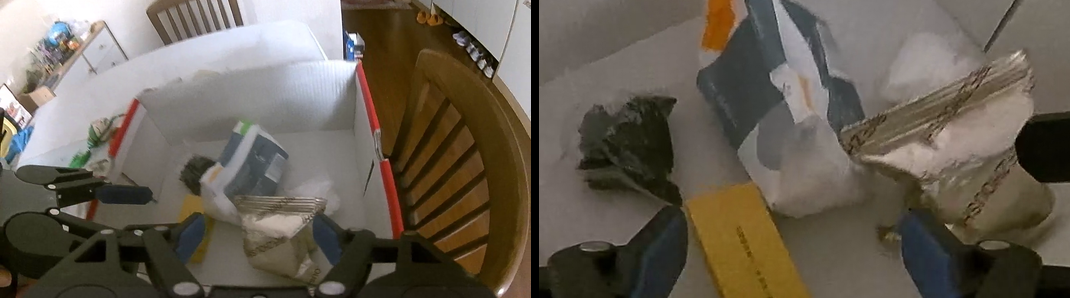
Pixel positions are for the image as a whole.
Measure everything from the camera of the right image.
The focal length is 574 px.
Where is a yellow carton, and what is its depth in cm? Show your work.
Pixel: (756, 291)
Opposite edges: (716, 290), (791, 258)
Span in pixels = √((791 - 716)² + (290 - 258)²) = 82 px
Physical span ≈ 3.1 cm
Distance from the camera = focal length · physical span / span in pixels = 574 · 3.1 / 82 = 21.7 cm
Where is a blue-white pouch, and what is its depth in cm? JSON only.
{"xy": [779, 100], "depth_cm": 21.6}
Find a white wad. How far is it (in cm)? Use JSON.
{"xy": [928, 62], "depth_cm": 29.4}
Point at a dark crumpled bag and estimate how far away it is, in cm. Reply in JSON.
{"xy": [630, 141], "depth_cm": 24.0}
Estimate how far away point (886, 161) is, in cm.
22.5
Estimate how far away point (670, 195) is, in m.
0.238
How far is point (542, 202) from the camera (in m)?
0.235
